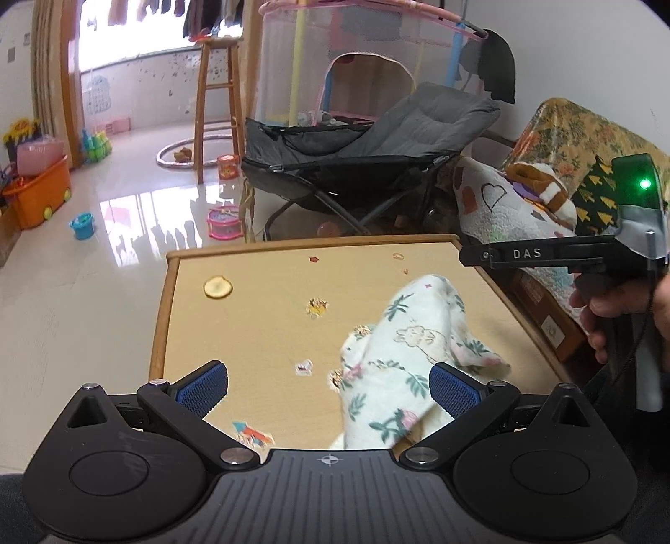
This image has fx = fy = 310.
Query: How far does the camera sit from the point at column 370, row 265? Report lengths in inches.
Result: 18.6 in.
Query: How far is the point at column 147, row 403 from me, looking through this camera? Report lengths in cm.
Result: 7.9 cm.
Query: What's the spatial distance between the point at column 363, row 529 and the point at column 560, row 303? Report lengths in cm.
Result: 105.5 cm.
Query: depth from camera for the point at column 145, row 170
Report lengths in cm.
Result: 195.5 cm.
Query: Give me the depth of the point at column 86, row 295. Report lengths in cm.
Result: 98.1 cm.
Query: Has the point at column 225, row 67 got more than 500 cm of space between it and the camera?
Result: No.
